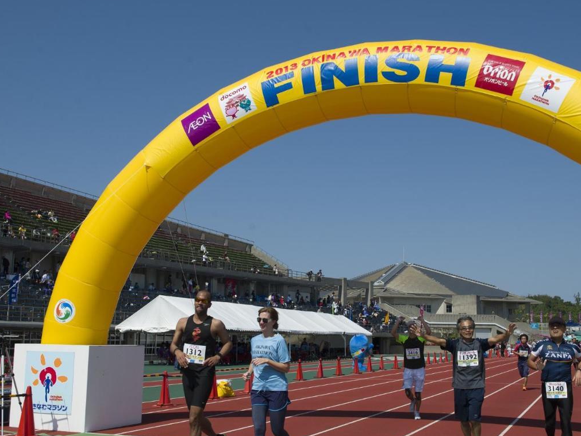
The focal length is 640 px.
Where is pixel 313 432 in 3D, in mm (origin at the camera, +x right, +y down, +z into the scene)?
(382, 3563, 10630)

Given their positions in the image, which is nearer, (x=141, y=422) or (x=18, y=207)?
(x=141, y=422)

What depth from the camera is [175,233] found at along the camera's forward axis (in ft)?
172

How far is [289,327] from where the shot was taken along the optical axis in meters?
32.2

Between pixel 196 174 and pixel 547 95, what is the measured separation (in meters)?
5.87

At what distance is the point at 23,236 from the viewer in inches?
1352

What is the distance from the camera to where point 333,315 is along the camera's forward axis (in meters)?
40.5

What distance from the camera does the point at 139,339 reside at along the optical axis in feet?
128

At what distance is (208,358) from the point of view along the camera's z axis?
7.53m

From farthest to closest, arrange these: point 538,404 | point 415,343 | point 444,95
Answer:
point 538,404 → point 415,343 → point 444,95

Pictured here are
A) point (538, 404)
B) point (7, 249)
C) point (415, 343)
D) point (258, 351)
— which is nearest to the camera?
point (258, 351)

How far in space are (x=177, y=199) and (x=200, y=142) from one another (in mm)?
1146

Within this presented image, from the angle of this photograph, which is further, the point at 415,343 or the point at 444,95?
the point at 415,343

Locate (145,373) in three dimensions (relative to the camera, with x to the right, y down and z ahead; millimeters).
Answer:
(-6183, 6652, 27494)

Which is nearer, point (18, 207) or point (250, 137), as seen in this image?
point (250, 137)

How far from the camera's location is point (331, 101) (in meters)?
10.8

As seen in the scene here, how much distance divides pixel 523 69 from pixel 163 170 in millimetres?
6041

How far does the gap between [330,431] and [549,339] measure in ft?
13.7

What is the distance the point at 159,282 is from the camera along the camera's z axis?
45274 mm

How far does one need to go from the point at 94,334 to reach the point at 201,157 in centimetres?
360

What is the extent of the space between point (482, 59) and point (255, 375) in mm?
5972

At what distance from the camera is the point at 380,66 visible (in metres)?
10.4

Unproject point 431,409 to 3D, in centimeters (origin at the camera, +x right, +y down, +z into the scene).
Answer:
(318, 432, 1440)
